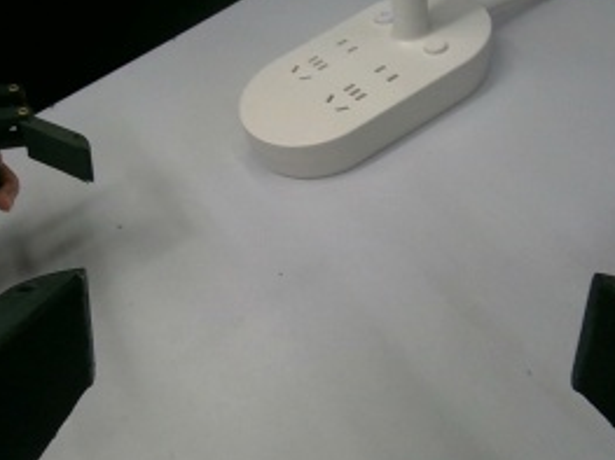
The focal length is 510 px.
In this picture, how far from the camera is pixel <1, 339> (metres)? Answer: about 0.066 m
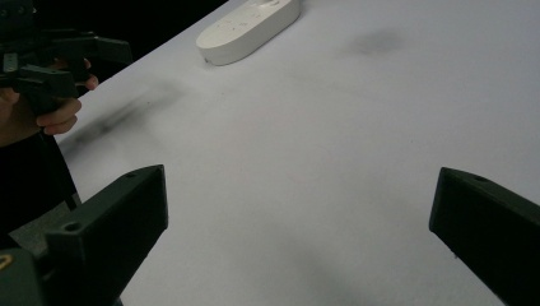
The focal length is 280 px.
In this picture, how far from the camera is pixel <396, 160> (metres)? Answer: about 0.201 m
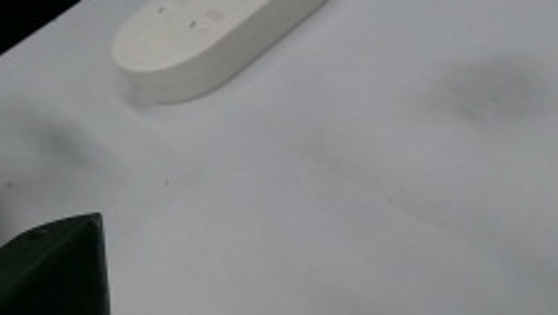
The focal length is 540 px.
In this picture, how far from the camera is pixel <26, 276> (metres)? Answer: about 0.073 m
